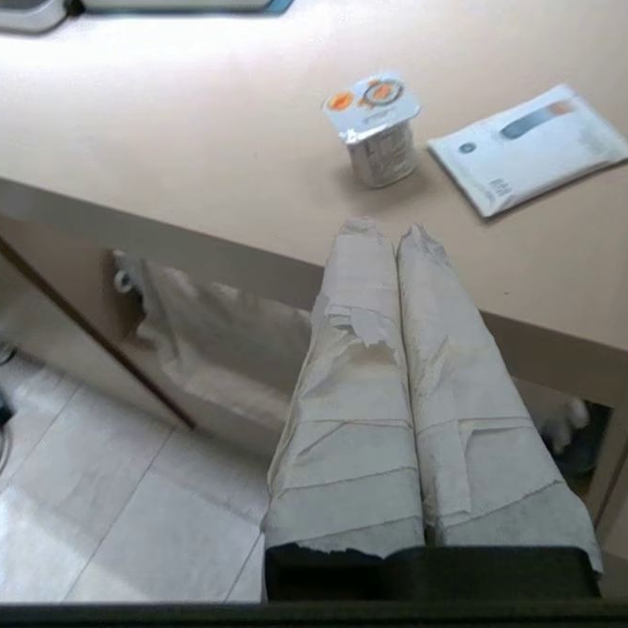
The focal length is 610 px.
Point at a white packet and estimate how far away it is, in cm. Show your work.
Location: (536, 146)
Opposite edges: (456, 181), (603, 118)
Size in pixels = sqrt((603 - 456)^2 + (181 - 118)^2) = 160 px
True size ≈ 12.3 cm
Depth = focal length * true size / size in pixels = 610 * 12.3 / 160 = 46.9 cm
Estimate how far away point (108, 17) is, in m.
0.762
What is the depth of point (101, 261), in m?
1.011
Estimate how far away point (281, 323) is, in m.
0.879
